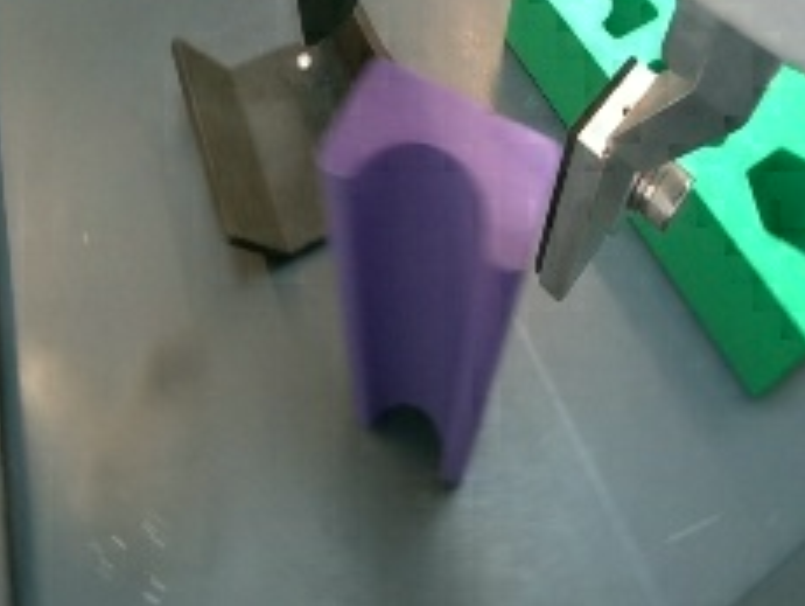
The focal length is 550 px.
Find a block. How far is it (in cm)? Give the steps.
Position in the image: (435, 204)
Edge pixels: (331, 244), (511, 301)
Apparent size = √((511 − 331)² + (301 − 244)²) = 189 px
True size ≈ 5.6 cm
Distance from the camera = focal length × true size ÷ apparent size = 550 × 5.6 ÷ 189 = 16.3 cm
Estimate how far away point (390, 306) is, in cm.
20.3
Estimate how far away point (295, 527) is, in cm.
24.7
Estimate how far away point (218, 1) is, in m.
0.397
